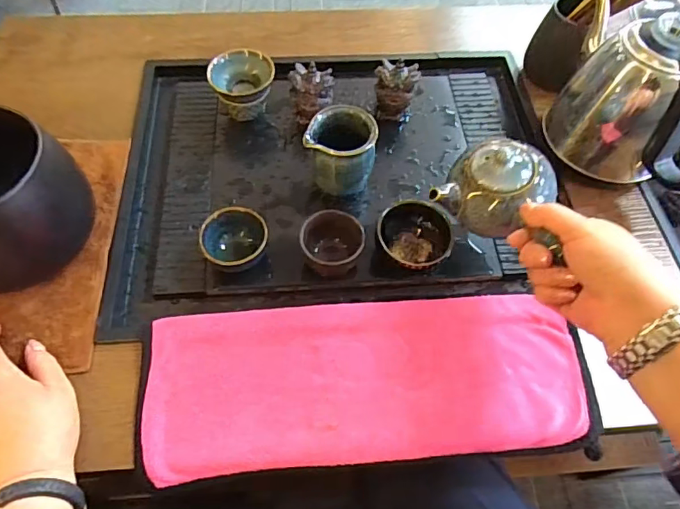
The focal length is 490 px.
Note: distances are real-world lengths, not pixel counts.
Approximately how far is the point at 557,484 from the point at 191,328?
76.7 cm

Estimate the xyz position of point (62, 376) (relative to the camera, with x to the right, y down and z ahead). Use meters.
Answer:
(-0.228, 0.100, 0.404)

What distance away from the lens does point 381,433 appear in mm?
403

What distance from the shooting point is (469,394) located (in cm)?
42.1

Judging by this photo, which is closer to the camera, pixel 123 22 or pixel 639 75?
pixel 639 75

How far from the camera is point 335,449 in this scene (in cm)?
39.9

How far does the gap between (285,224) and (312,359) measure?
0.153 meters

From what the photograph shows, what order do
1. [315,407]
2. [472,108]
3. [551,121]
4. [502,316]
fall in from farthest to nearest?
[472,108] > [551,121] > [502,316] > [315,407]

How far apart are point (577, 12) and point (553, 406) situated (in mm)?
446

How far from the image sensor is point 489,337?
0.447 metres

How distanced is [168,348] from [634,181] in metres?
0.509

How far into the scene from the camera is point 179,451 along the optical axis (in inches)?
15.28

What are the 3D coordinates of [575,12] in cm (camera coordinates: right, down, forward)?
(27.3, -28.1, 56.9)

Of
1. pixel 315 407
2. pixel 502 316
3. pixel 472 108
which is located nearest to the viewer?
pixel 315 407

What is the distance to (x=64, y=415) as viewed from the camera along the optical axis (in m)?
0.380

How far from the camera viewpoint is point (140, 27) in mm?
679

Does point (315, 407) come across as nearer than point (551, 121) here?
Yes

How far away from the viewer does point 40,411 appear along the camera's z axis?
1.208 ft

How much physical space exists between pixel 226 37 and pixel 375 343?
1.580 feet

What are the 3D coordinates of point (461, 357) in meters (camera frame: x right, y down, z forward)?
(0.108, 0.091, 0.436)

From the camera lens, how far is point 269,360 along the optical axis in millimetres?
429

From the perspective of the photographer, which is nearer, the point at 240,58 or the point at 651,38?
the point at 651,38

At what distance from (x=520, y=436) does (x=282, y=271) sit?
27.5 centimetres
